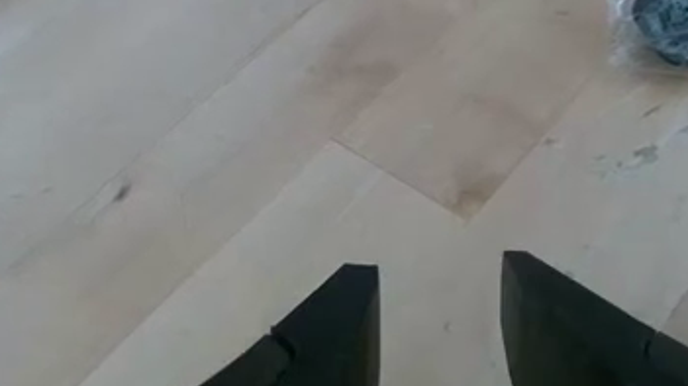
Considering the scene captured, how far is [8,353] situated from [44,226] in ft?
0.123

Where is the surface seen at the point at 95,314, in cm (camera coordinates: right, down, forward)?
(-6.1, 3.0, 16.0)

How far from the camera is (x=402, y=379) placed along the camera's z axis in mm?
130

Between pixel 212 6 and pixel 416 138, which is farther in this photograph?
pixel 212 6

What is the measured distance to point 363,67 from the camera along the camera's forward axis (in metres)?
0.187

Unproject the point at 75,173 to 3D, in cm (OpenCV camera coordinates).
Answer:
(-8.0, -0.6, 19.3)

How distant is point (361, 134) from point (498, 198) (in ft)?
0.141

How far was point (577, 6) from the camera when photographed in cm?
17.8

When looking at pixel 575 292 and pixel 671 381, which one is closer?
pixel 671 381

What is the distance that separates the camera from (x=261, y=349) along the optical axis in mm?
72

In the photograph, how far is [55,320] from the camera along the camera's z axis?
0.535ft

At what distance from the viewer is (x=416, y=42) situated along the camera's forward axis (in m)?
0.187

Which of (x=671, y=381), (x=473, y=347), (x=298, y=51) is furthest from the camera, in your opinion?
(x=298, y=51)

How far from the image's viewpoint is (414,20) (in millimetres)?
194

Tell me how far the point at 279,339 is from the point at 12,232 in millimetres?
141

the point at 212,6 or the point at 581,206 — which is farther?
the point at 212,6

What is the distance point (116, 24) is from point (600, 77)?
0.171 m

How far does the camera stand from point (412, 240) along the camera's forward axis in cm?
14.8

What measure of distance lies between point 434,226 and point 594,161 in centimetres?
4.1

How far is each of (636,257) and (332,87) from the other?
0.096m

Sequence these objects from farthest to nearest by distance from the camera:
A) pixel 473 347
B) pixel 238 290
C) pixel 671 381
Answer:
pixel 238 290 → pixel 473 347 → pixel 671 381

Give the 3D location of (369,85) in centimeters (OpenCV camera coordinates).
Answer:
(0.8, -3.1, 18.2)

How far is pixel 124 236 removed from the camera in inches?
6.81
